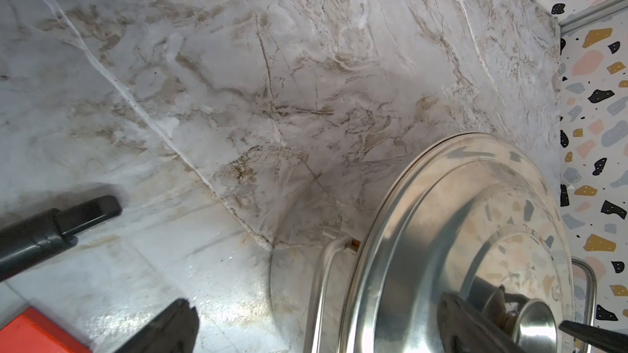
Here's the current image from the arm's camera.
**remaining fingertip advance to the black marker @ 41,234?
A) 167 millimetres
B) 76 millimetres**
B

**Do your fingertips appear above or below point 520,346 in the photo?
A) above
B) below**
A

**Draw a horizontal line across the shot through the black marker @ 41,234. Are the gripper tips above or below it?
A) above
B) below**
B

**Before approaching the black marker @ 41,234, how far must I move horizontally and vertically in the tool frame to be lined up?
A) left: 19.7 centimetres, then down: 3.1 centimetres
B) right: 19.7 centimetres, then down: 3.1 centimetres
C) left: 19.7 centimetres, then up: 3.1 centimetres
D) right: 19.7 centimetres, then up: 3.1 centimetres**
A

